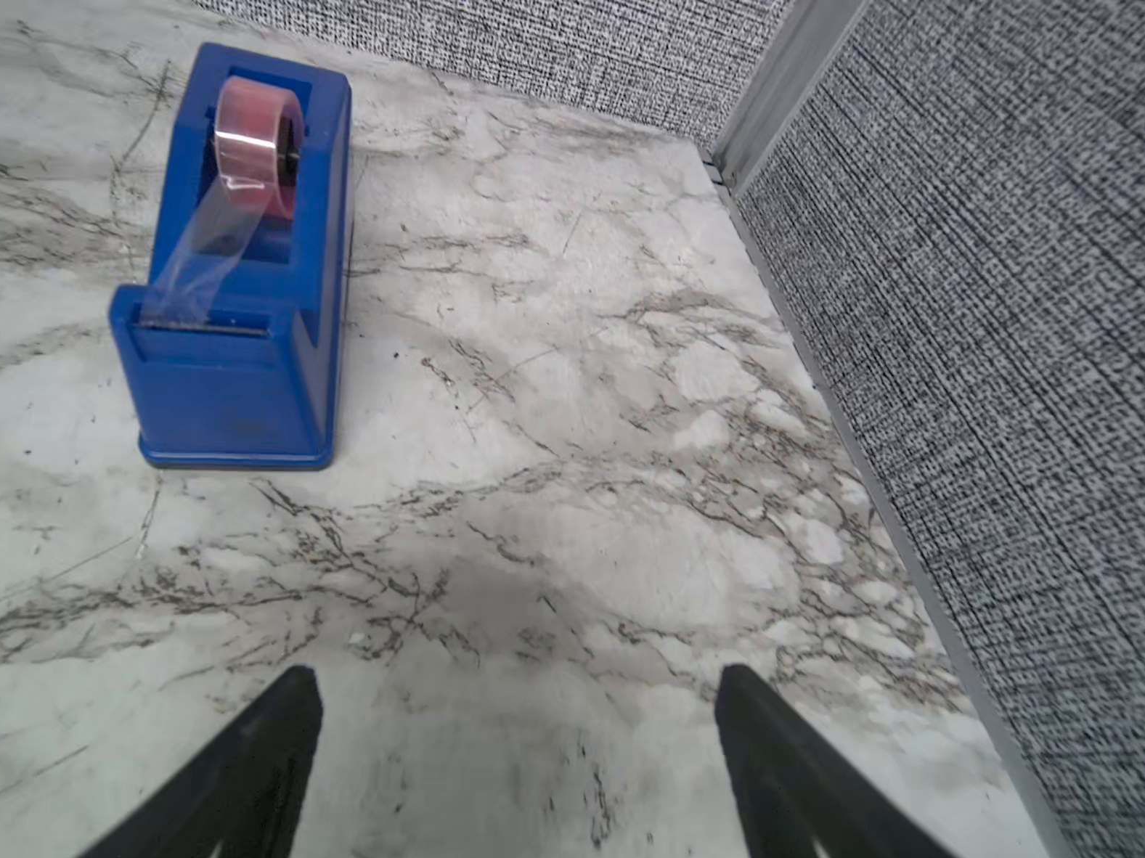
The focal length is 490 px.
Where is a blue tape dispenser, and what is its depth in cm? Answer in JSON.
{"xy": [227, 334], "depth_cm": 13.5}
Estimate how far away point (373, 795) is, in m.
0.14
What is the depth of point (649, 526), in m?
0.22
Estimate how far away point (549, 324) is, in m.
0.27
